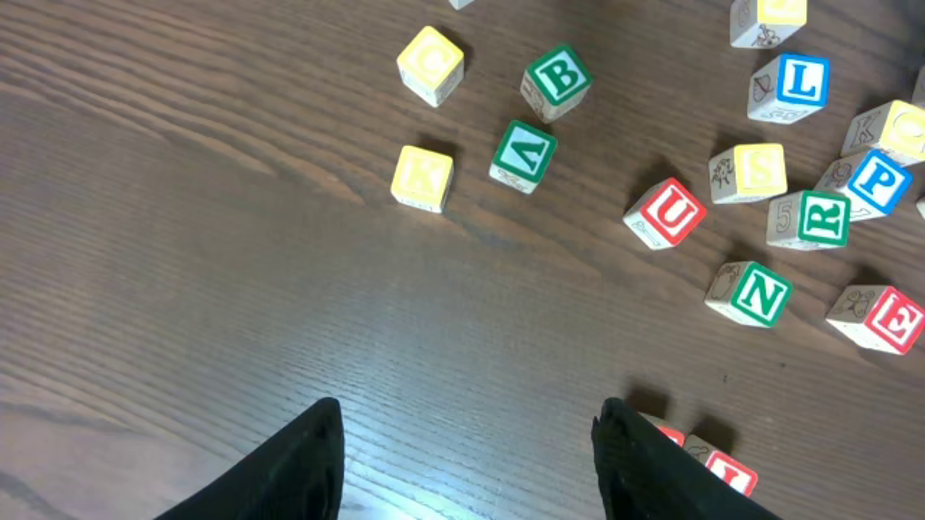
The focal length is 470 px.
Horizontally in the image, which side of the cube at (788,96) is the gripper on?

Left

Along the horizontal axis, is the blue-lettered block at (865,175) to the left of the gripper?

No

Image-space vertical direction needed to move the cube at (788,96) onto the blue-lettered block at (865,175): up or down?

Down

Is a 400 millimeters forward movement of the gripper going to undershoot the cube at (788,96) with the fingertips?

No

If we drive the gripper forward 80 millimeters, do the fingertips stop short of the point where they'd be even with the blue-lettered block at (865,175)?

Yes

